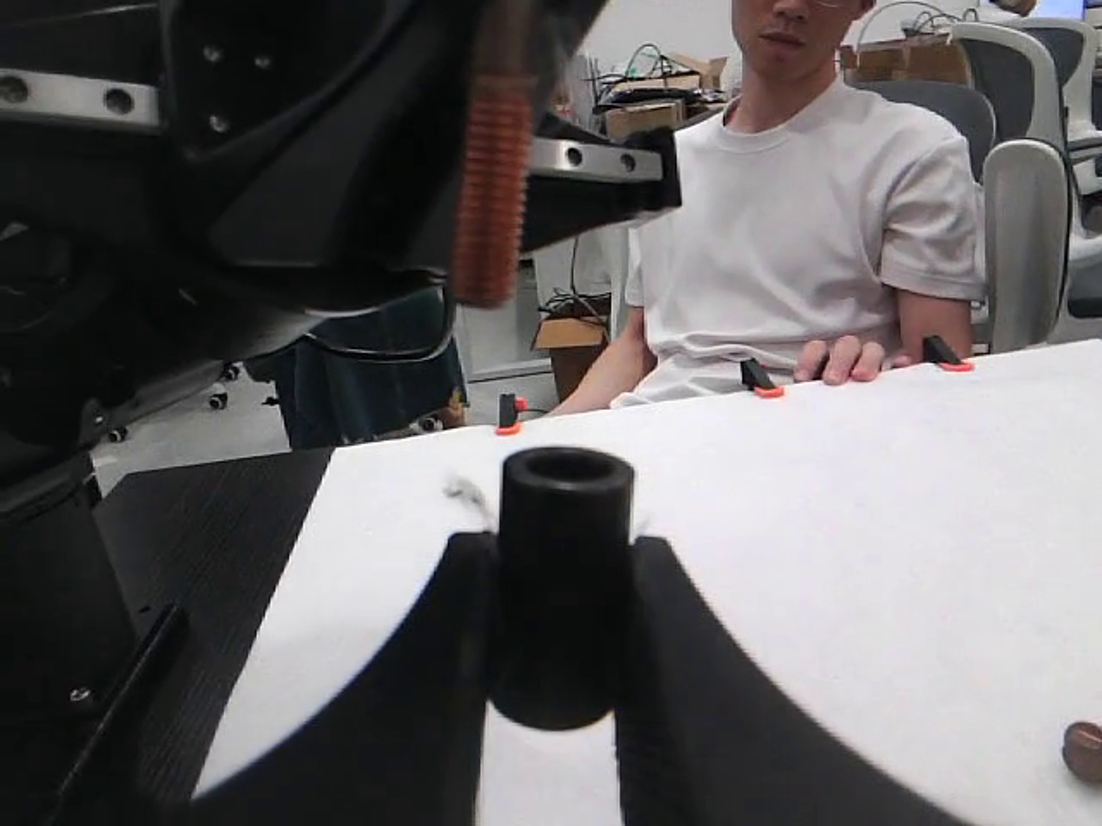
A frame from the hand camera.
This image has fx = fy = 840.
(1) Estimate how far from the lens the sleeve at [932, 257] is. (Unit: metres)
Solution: 0.797 metres
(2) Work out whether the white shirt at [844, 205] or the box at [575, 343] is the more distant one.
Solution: the box
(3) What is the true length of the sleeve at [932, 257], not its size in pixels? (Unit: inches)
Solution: 5.4 inches
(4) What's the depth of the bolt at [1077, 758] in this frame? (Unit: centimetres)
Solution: 27.3 centimetres
